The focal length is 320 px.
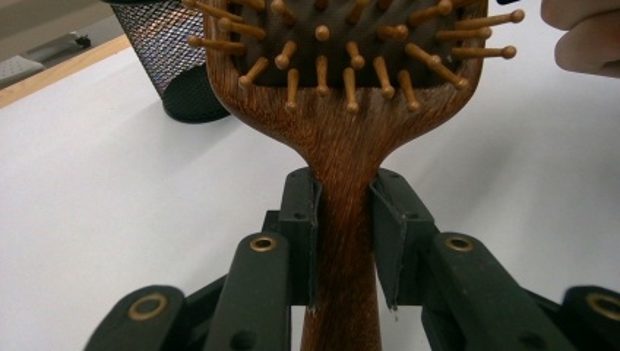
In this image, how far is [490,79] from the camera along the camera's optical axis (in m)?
0.257

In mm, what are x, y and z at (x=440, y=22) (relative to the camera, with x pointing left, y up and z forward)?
(-33, 39, 81)

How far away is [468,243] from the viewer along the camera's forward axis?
0.067 metres

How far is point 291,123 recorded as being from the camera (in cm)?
8.2

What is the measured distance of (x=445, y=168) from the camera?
0.672 ft

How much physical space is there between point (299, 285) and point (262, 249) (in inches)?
0.59

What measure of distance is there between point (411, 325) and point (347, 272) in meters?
0.086

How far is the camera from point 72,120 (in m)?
0.283

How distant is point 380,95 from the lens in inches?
3.22

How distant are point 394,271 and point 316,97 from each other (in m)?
0.046

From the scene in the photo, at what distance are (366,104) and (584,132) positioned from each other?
0.700 ft

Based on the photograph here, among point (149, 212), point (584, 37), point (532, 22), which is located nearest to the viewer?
point (584, 37)

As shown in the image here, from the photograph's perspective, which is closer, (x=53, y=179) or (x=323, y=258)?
(x=323, y=258)

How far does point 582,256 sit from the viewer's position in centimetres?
16.0

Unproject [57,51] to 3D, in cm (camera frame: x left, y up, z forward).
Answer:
(130.2, 63.8, 162.3)

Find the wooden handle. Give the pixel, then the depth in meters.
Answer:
(344, 242), 0.085 meters

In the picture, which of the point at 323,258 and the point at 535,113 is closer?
the point at 323,258

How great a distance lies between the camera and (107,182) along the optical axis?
23.0cm
